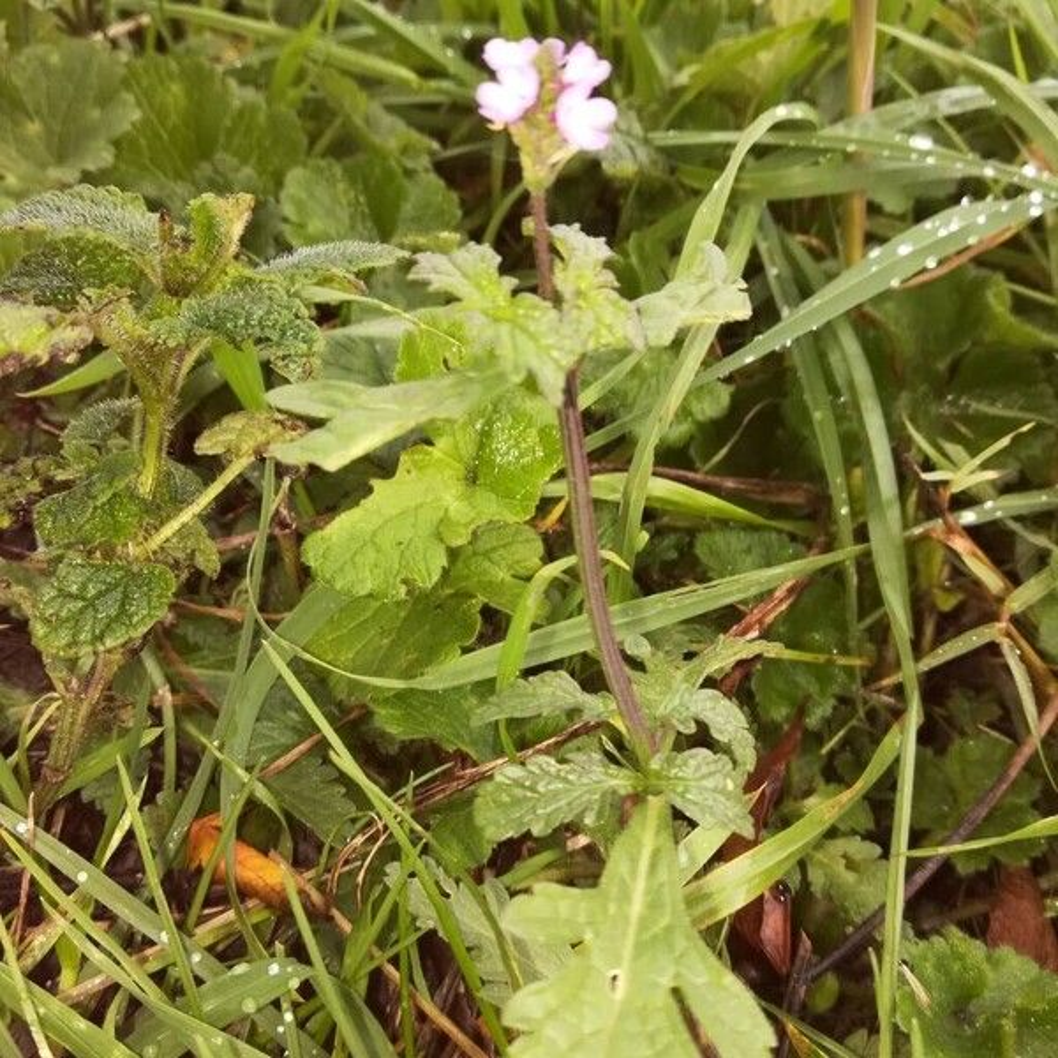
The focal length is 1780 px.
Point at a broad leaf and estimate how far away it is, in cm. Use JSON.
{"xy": [552, 794], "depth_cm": 16.9}
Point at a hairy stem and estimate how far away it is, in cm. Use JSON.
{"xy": [588, 521], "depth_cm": 15.8}
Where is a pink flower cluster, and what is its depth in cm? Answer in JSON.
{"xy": [526, 89], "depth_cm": 14.1}
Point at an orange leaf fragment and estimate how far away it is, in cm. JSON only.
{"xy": [245, 863], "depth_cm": 20.2}
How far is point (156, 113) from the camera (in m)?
0.25
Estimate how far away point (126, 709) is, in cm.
20.4
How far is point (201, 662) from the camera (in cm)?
21.3
